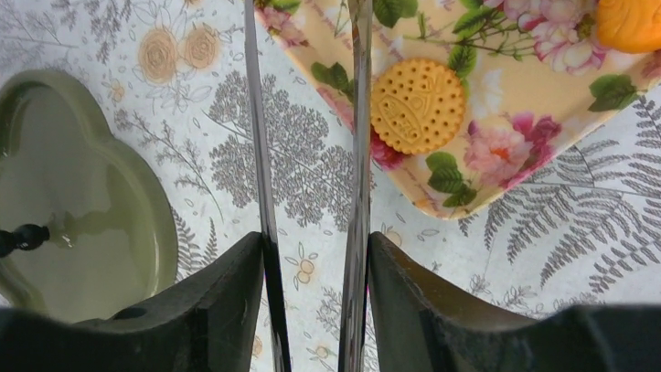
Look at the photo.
Sorting the image centre and the floral tray near (500, 22) by x descending, which comes first, the object or the centre? Answer: the object
Scanning the camera image from right to left, does the orange biscuit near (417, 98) show up earlier than the gripper? Answer: yes
